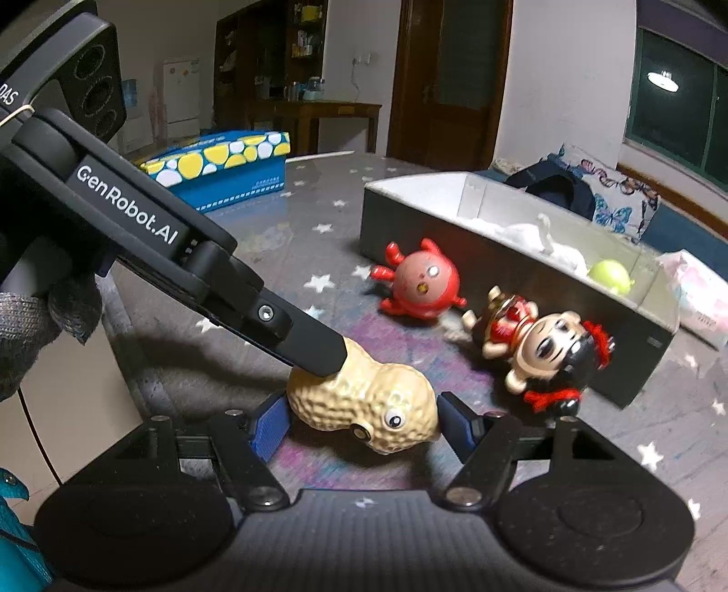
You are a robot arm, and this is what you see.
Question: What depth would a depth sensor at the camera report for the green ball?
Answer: 0.263 m.

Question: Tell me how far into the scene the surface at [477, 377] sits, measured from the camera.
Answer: 0.211 m.

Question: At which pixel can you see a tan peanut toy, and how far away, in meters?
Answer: [364, 400], 0.122 m

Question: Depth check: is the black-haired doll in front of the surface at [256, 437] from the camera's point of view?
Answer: Nope.

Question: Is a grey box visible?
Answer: Yep.

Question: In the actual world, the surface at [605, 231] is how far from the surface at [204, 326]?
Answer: 0.408 m.

